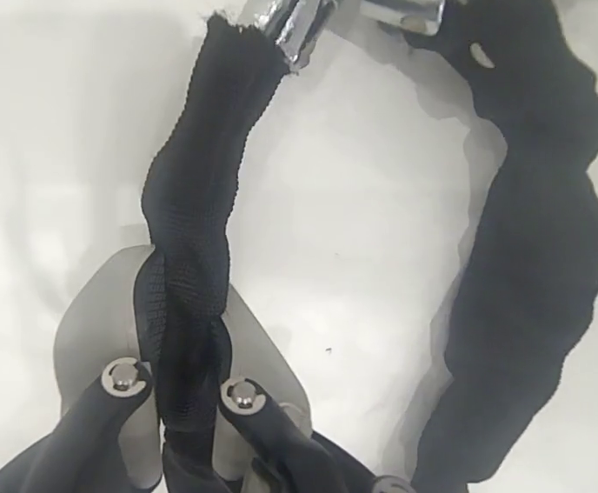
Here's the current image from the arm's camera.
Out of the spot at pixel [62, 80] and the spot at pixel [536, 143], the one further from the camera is the spot at pixel [536, 143].
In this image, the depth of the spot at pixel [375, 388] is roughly 0.157 m.
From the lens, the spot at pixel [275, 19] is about 0.092 m away.
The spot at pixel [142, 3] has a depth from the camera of 0.099 m.
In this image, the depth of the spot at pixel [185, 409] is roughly 0.112 m.
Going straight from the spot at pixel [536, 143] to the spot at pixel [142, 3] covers 0.103 m.
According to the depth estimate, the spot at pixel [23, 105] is 0.097 m from the camera.
